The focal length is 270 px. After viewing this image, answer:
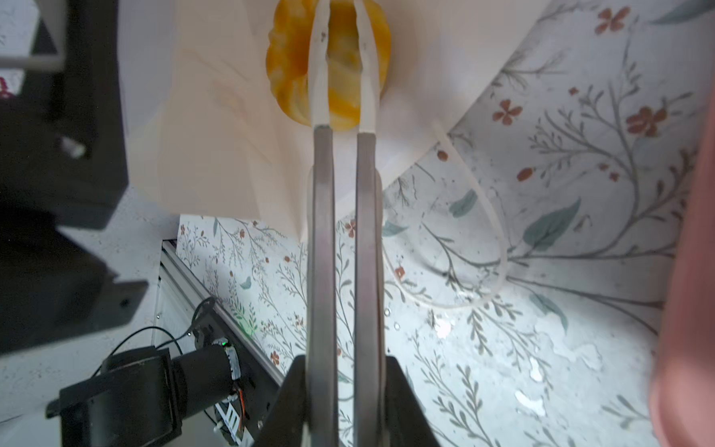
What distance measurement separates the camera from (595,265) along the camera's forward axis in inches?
5.41

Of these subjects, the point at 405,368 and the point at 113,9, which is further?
the point at 405,368

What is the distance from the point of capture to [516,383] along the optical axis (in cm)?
15.8

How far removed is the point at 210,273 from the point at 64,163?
0.36m

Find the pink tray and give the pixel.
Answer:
(705,276)

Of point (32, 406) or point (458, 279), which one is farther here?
point (32, 406)

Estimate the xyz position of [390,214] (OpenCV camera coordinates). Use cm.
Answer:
(2.5, -0.6, 20.8)

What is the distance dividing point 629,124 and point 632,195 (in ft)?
0.10

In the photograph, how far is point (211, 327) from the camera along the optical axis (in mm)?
356

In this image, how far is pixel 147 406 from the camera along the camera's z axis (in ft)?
0.78

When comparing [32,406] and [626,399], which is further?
[32,406]

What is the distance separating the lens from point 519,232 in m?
0.16

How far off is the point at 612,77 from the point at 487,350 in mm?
148

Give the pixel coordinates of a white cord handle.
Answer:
[500, 231]

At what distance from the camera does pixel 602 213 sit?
0.14 metres

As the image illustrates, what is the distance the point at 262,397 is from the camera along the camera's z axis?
29.0cm

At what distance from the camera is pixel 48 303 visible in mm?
59

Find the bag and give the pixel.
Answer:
[214,129]

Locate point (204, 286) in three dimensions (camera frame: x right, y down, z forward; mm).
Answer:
(-238, 91, 409)

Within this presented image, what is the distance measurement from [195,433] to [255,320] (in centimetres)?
26.4
